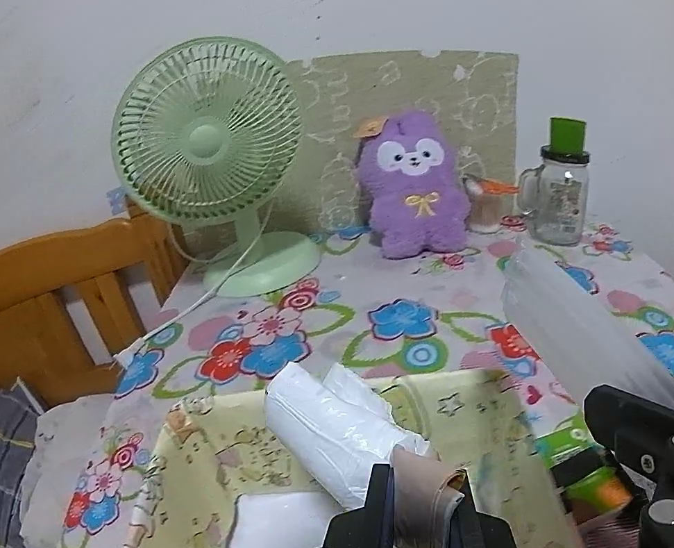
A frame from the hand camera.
Q1. Give me the direct distance from the sleeve @ 570,328 to the purple plush toy @ 414,189. (Unit: centimetres) Tell me briefly.
A1. ~44.7 centimeters

Q2. Which object, the surface at 371,317 or the sleeve @ 570,328, has more distance to the camera? Tell me briefly.
A2. The surface at 371,317 is more distant.

Q3. Between the open yellow fabric box @ 188,487 and the white plastic-wrapped roll @ 341,432, what's closest to the camera? Tell me briefly.
A3. The white plastic-wrapped roll is in front.

Q4. Determine the additional camera distance of the surface at 672,190 over the surface at 158,375. (Unit: centimetres) Tell me briefly.
A4. Depth difference is 22.2 centimeters.

Q5. What's the camera's distance to the purple plush toy @ 414,189 in centimetres? Tell me briefly.
A5. Around 55.4 centimeters.

Q6. Depth reading at the surface at 156,478 in centimetres? Tell me briefly.
A6. 18.4 centimeters.

Q7. Looking at this photo, is the surface at 640,410 farther from the camera than the surface at 228,482? Reply YES or NO.
A7. NO

